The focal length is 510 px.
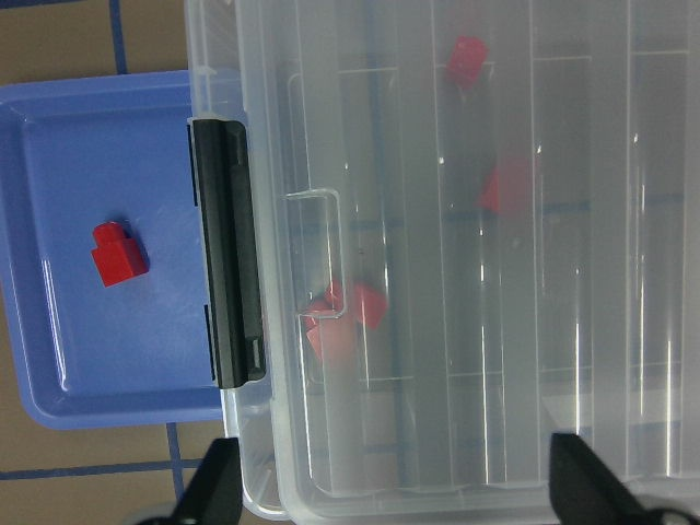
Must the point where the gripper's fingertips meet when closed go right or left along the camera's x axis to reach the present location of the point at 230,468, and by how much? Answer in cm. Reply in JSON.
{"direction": "left", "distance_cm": 4.5}

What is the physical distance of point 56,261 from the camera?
1.653 feet

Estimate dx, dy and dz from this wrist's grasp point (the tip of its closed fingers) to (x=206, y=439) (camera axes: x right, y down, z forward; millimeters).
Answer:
(-165, 125, 369)

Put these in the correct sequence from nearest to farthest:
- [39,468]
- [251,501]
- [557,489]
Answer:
[557,489]
[251,501]
[39,468]

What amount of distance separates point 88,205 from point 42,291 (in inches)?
3.90

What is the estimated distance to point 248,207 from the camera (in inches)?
12.88

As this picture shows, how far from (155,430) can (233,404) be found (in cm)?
24.3

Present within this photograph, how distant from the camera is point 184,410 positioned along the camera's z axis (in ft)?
1.649

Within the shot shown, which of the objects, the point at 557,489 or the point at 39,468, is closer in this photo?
the point at 557,489

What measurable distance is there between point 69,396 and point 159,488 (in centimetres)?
13.4

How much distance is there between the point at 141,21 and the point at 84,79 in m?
0.077

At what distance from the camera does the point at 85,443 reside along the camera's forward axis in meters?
0.531

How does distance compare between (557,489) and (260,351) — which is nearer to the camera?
(557,489)

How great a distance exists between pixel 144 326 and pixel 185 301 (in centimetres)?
5.0

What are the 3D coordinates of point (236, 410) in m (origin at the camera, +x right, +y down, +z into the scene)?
(-0.077, 0.097, 0.336)

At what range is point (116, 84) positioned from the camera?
459 mm

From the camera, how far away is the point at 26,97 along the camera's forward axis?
460 mm

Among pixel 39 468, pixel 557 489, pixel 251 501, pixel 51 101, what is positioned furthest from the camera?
pixel 39 468

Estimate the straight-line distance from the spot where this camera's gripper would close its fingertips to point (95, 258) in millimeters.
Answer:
417

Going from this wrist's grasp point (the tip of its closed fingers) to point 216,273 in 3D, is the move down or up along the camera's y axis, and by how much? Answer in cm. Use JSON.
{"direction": "up", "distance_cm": 5.1}

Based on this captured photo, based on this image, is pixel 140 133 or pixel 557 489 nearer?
pixel 557 489

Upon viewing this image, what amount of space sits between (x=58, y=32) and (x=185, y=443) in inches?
16.65

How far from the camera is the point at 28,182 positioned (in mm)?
492

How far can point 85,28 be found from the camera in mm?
477

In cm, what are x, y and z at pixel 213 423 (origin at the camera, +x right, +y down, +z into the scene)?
(-14.4, 16.5, 52.6)

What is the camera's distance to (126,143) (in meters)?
0.489

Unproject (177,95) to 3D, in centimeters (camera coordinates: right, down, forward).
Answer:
(-16.2, -15.7, 47.1)
